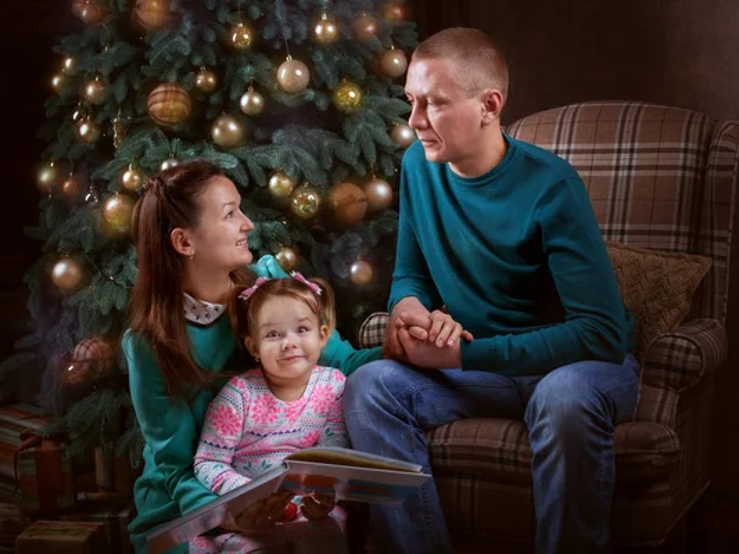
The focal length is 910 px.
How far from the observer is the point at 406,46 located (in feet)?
9.35

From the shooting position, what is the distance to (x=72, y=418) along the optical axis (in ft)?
8.81

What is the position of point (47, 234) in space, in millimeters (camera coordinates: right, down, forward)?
(-992, -130, 2800)

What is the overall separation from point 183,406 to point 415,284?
0.64m

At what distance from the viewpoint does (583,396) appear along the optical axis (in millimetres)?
1808

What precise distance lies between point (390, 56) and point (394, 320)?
105 centimetres

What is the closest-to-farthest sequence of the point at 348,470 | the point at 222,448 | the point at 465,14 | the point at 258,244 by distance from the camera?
the point at 348,470 → the point at 222,448 → the point at 258,244 → the point at 465,14

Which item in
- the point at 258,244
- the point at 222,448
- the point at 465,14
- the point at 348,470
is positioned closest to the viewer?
the point at 348,470

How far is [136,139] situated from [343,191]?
23.9 inches

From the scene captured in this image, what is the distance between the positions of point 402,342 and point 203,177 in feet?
1.84

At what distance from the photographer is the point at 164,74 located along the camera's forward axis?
8.15 ft

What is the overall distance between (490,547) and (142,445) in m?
1.03

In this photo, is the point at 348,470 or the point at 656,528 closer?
the point at 348,470

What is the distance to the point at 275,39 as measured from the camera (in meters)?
2.60

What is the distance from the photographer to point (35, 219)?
160 inches

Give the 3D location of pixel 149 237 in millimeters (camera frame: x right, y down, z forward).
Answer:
(-469, -84, 1934)

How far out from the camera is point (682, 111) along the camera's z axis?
2.55 meters

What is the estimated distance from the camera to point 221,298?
2.01 m

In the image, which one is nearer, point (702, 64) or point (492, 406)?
point (492, 406)

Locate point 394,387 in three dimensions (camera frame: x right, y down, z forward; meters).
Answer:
(0.05, 0.24, 1.98)

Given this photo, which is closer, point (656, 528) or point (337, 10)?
point (656, 528)

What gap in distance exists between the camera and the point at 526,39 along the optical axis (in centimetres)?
335

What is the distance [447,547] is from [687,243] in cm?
110
